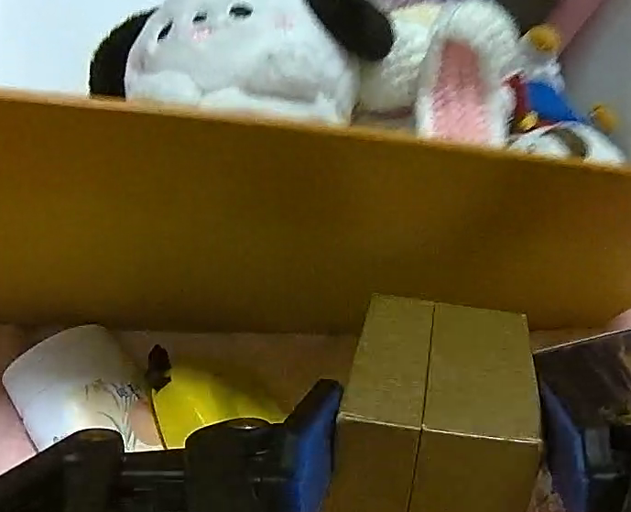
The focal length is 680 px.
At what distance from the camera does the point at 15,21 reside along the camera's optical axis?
10.48 inches

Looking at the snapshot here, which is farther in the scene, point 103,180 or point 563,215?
point 563,215

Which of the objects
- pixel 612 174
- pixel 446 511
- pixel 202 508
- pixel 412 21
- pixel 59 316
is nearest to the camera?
pixel 202 508

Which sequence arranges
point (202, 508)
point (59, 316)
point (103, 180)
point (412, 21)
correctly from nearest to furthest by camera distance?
point (202, 508), point (103, 180), point (59, 316), point (412, 21)

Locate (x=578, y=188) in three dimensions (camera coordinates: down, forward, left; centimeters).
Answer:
(-1.8, 17.5, -7.1)

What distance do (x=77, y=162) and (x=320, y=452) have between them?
78 mm

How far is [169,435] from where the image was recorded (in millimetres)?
194

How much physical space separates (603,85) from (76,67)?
241mm

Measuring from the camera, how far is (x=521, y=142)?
0.258 meters

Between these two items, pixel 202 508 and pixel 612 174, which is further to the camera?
pixel 612 174

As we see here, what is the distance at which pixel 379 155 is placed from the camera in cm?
15.0

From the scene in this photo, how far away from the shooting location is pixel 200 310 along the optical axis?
8.48 inches

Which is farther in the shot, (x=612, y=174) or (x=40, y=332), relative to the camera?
(x=40, y=332)

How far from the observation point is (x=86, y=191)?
0.493ft

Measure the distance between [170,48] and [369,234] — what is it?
0.093m

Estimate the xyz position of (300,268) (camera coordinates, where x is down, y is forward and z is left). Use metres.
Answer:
(0.004, 0.198, 0.004)

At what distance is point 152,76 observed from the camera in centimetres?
21.6

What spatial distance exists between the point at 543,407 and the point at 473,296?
0.351 feet

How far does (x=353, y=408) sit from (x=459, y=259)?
0.091 metres

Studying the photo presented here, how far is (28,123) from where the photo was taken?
12.6cm

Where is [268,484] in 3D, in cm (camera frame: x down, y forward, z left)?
(3.4, 9.8, 0.8)

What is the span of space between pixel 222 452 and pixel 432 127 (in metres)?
0.168

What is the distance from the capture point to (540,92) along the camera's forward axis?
281mm
